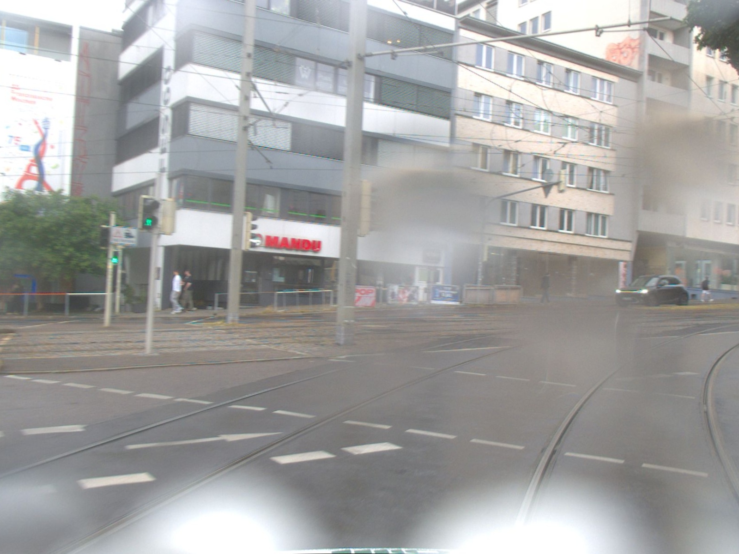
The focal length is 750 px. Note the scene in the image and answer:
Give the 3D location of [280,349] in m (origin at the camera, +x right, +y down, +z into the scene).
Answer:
(-1.76, 1.35, 14.63)

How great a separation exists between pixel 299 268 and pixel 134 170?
33.6ft

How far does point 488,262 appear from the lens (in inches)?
1771

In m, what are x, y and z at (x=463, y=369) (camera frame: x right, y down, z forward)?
(1.52, 1.43, 12.16)

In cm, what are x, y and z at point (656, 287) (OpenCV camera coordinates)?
(1432, 52, 3764)

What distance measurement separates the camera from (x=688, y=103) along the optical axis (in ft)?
169

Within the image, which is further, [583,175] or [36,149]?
[583,175]

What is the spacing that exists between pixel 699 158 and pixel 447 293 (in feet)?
85.1

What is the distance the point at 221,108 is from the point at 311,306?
9.49m

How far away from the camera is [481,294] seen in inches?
1521

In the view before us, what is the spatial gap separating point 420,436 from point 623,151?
151 ft

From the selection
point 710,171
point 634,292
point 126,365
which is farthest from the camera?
point 710,171

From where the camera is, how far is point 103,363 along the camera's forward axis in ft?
39.9

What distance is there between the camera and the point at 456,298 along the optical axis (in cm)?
3753

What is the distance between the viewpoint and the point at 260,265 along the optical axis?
4451 centimetres

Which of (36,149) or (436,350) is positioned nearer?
(436,350)

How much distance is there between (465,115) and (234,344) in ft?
94.3

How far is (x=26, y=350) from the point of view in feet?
46.6

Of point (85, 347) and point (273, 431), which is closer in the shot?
point (273, 431)

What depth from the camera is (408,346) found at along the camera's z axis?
51.5 ft

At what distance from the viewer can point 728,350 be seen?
15990 millimetres

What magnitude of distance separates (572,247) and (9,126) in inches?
1323

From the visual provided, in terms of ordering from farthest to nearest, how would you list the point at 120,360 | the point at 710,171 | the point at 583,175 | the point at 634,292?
the point at 710,171, the point at 583,175, the point at 634,292, the point at 120,360
